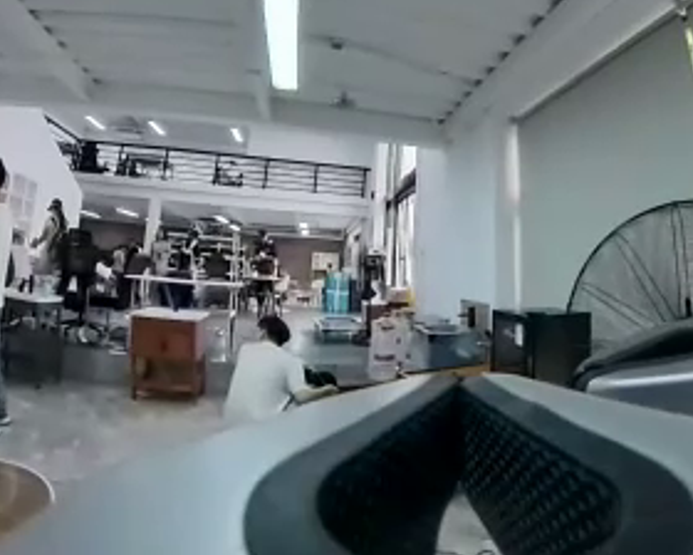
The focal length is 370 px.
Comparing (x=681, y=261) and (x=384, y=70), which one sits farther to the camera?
(x=384, y=70)

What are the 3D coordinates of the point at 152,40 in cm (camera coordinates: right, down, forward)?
(-169.3, -178.1, 260.6)

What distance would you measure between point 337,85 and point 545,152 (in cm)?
197.8

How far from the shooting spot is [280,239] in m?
5.485

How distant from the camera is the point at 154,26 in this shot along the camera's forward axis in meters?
2.390

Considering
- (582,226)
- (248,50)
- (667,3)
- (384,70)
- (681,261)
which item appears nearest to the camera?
(681,261)

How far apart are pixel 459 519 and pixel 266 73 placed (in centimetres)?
321.6

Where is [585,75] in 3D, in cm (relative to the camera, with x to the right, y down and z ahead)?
(150.2, -127.7, 180.1)

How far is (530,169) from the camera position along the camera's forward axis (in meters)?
2.530

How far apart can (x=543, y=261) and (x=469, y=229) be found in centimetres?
95.1

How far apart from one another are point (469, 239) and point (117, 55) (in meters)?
3.607

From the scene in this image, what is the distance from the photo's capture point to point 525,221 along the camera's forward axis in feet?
8.634

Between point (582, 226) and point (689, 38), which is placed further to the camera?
point (582, 226)

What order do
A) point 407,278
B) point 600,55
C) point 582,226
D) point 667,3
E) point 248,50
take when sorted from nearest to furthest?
point 667,3, point 600,55, point 582,226, point 248,50, point 407,278

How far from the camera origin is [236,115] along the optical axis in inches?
139.95

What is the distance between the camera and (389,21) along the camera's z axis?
2108mm

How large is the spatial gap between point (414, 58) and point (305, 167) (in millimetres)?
3011

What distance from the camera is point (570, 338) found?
1649 millimetres

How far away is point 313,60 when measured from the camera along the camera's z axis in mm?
2759

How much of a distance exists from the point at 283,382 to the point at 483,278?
175.1 cm

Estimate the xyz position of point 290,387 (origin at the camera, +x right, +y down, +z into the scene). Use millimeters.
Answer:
(-352, 680, 2390)

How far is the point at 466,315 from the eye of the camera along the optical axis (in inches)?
120.67

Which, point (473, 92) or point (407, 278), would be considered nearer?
point (473, 92)
